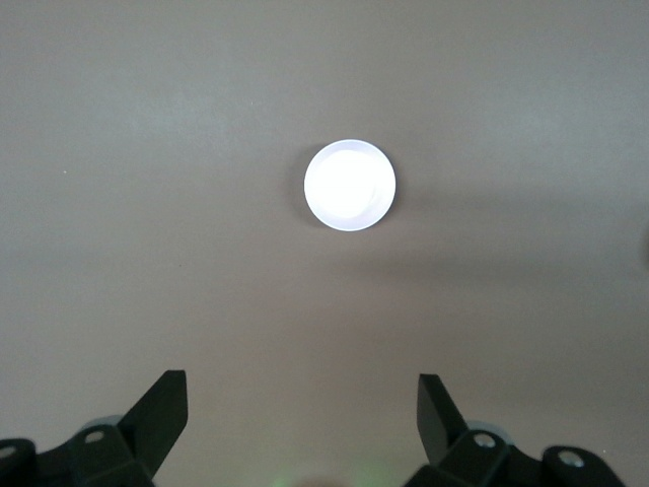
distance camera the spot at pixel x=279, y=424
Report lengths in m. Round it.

Approx. 0.64 m

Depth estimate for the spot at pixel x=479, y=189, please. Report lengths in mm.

Approx. 556 mm

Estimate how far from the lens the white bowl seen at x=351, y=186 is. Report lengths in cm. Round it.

Approx. 55 cm

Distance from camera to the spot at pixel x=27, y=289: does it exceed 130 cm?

No

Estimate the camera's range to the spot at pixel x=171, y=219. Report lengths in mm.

Approx. 565 mm

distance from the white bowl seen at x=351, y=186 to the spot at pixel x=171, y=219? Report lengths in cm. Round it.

Approx. 26 cm

